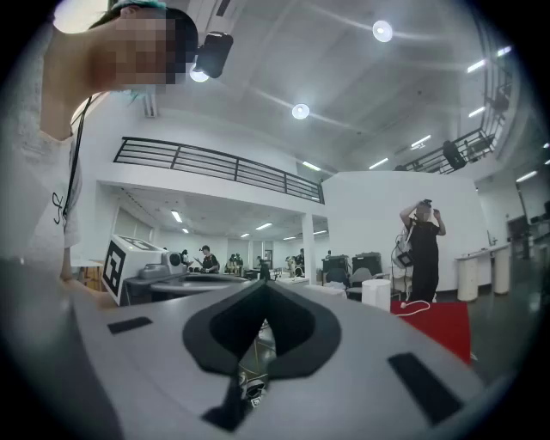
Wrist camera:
The camera's distance to pixel (316, 221) is greater than its distance to the kettle located at (375, 295) by three hundred sixty-five centimetres.
The distance between the lens and pixel (333, 182) is three hundred seventy centimetres.
The camera is separated from pixel (252, 168) by three hundred twelve centimetres.
Pixel (225, 195) has a depth from the camera of two hundred fifty-eight centimetres.
Pixel (205, 180) lies at roughly two hundred forty-five centimetres from the camera.
The straight-line distance between the kettle located at (375, 295) and pixel (205, 180) is two hundred ninety-three centimetres.
The range from the camera to pixel (217, 189) is two hundred fifty-three centimetres.
